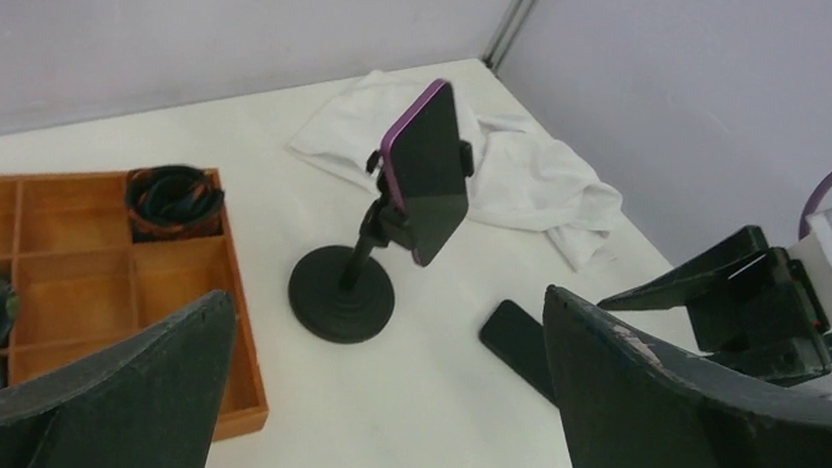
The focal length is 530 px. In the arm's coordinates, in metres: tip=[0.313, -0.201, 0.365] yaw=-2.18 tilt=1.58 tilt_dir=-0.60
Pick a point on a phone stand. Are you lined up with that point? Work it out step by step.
Phone stand: pixel (341, 289)
Where the gripper would land if lowered straight down: below the image
Error right in the image ≈ 0.043 m
Error up in the image ≈ 0.225 m
Image right, in the arm's axes = (cos(yaw), sin(yaw)) = (cos(-2.18), sin(-2.18)) = (-0.572, -0.820)
Image up, in the arm's axes = (-sin(yaw), cos(yaw)) = (0.820, -0.572)
Move = error right * image right + error up * image up = 0.043 * (-0.572, -0.820) + 0.225 * (0.820, -0.572) = (0.160, -0.164) m
New position = tip + move = (0.313, -0.201) + (0.160, -0.164) = (0.473, -0.365) m
Distance to move = sqrt(0.160^2 + (-0.164)^2) = 0.229 m
Lined up (within 0.02 m)? 0.229 >= 0.02, so no
